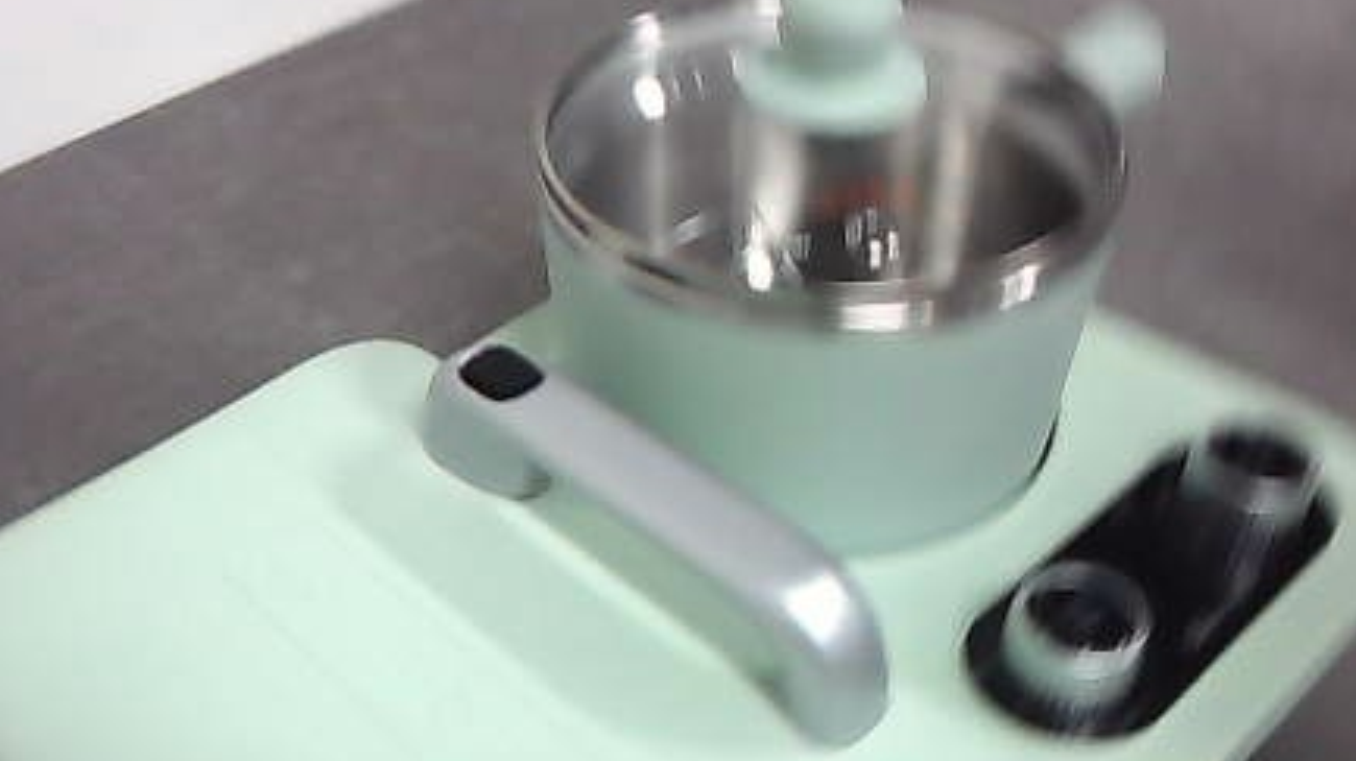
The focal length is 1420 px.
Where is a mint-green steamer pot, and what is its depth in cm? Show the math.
Position in the image: (881, 402)
Opposite edges: (536, 146), (1089, 310)
Apparent size = √((1089 - 536)² + (310 - 146)²) = 577 px
Real size ≈ 15.1 cm
Distance = focal length × real size / apparent size = 1420 × 15.1 / 577 = 37.2 cm
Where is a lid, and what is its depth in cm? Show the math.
Position in the image: (818, 151)
Opposite edges: (549, 103), (1121, 175)
Apparent size = √((1121 - 549)² + (175 - 103)²) = 577 px
Real size ≈ 15.3 cm
Distance = focal length × real size / apparent size = 1420 × 15.3 / 577 = 37.7 cm
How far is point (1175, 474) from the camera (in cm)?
40.4
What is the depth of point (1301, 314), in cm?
54.9
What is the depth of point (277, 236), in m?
0.616
